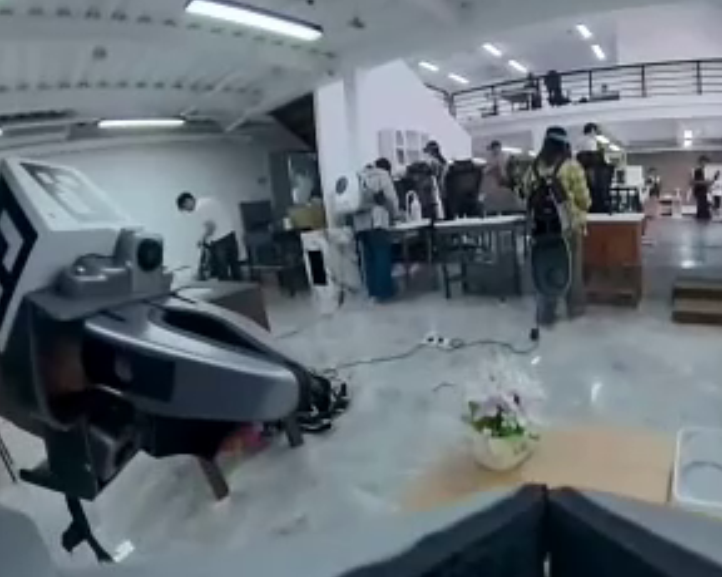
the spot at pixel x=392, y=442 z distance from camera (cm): 173.9
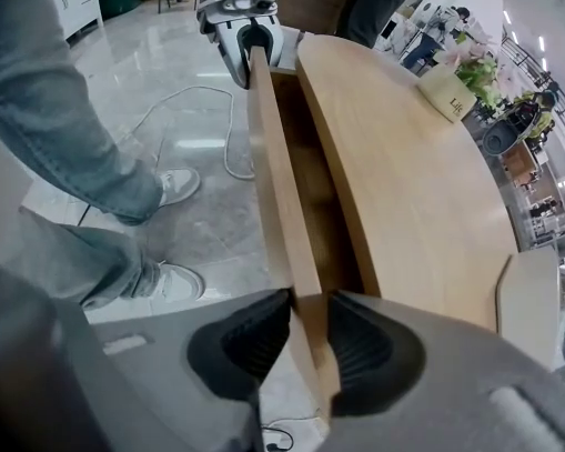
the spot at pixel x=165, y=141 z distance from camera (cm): 56.6
